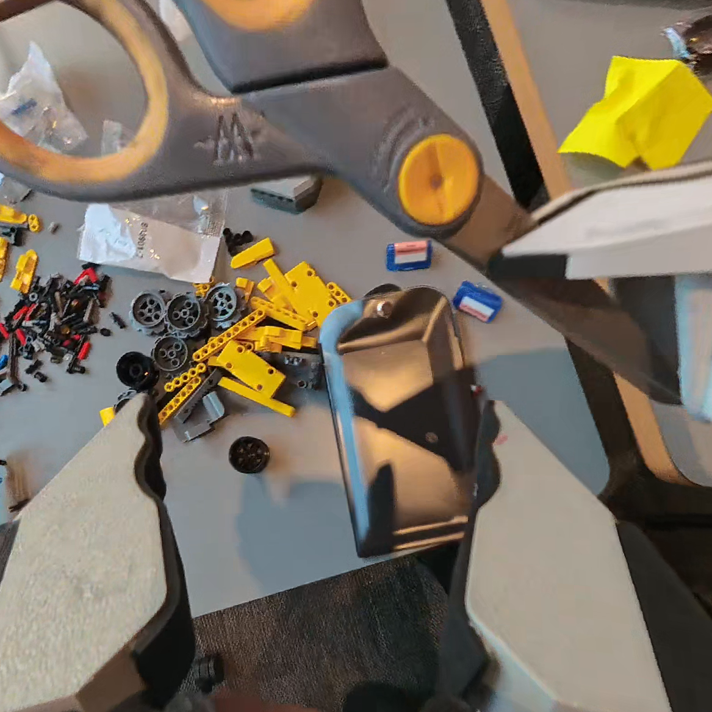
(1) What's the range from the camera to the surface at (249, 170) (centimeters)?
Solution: The camera is 11.2 cm from the surface at (249, 170).
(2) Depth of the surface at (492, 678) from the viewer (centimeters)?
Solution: Roughly 6.2 cm from the viewpoint.
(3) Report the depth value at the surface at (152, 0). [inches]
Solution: Around 19.8 in.
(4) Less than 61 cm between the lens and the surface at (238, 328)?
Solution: yep
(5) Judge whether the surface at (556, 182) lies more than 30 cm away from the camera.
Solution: yep
